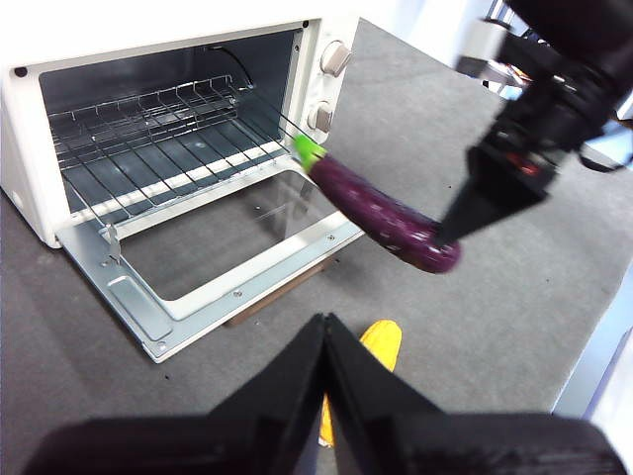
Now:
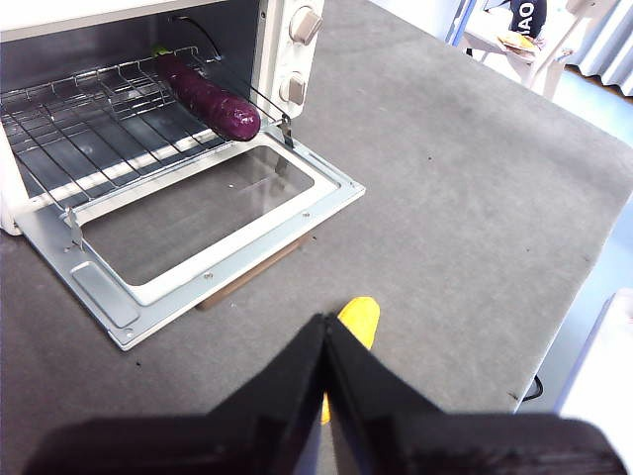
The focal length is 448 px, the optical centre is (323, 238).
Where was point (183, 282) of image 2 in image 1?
[214, 299]
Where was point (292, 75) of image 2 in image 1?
[320, 104]
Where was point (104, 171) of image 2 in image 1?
[142, 190]
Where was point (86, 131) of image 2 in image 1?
[126, 151]
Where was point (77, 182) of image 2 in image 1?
[117, 199]
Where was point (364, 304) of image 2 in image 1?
[386, 327]
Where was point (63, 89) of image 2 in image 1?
[106, 112]
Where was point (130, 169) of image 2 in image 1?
[166, 188]
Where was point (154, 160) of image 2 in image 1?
[189, 181]
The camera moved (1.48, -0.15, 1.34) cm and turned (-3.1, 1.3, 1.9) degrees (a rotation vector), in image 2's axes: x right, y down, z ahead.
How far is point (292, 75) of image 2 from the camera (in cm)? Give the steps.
Match in image 1: (320, 104)
Lens distortion: small
Corrected for the turn = (320, 104) rotated by (3.1, -1.3, -1.9) degrees = (305, 77)
Disparity in x = 305 - 292 = 13 px
Pixels from centre = 305 - 323 = -18 px
Depth = (focal length * move right - pixels from centre * move ahead) / disparity = (448 * 1.48 - (-18) * 1.34) / 13 = (663.04 - (-24.12)) / 13 = 687.16 / 13 = 52.9 cm
